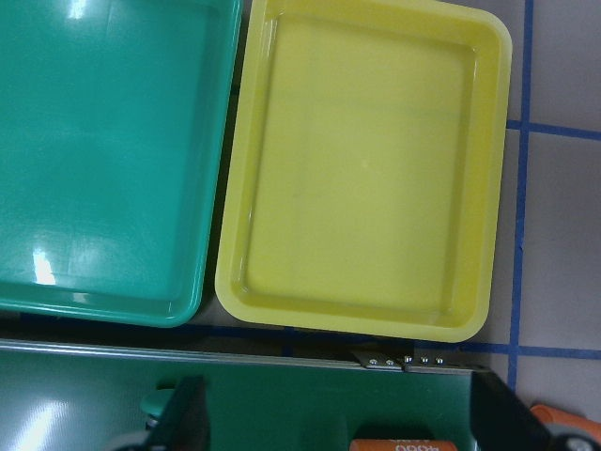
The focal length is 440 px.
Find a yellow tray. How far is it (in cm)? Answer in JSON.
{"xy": [362, 202], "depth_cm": 44.2}
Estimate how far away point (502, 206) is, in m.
0.460
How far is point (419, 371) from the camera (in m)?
0.370
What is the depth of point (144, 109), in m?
0.420
